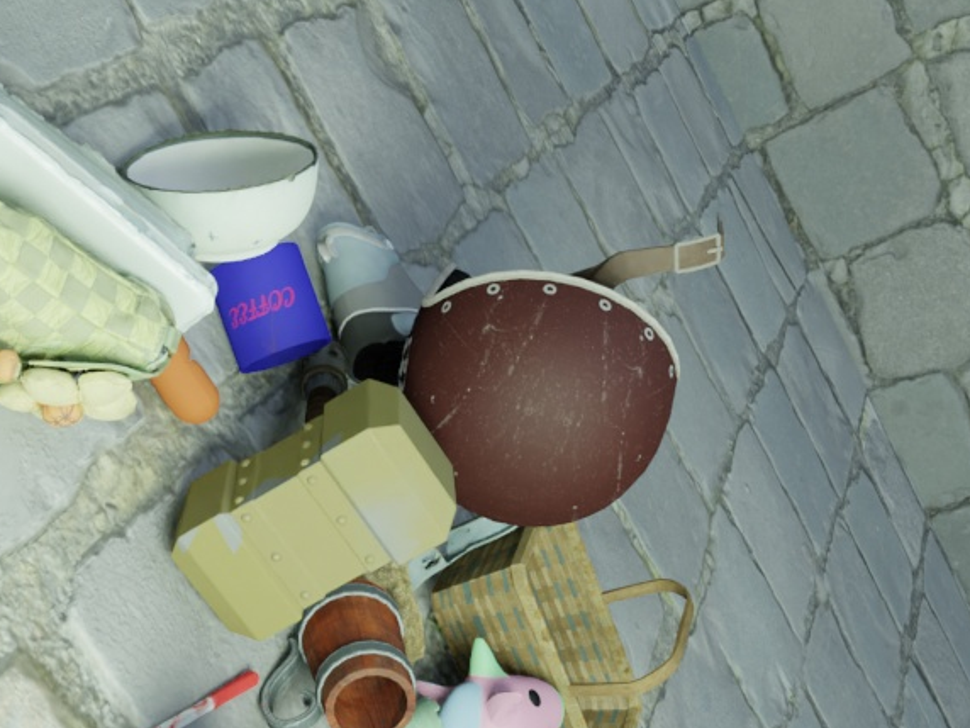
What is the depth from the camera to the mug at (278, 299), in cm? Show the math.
Edge pixels: (255, 256), (291, 363)
Real span parallel to the image plane ≈ 9.3 cm
Span in pixels = √((291 - 255)² + (363 - 256)²) = 113 px
Focal length ≈ 1560 px
Depth = focal length · real span / span in pixels = 1560 · 9.3 / 113 = 128.4 cm
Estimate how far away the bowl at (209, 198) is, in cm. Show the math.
Edge pixels: (122, 172), (319, 171)
Real span parallel to the image plane ≈ 15.4 cm
Span in pixels = √((319 - 122)² + (172 - 171)²) = 197 px
Depth = focal length · real span / span in pixels = 1560 · 15.4 / 197 = 121.9 cm
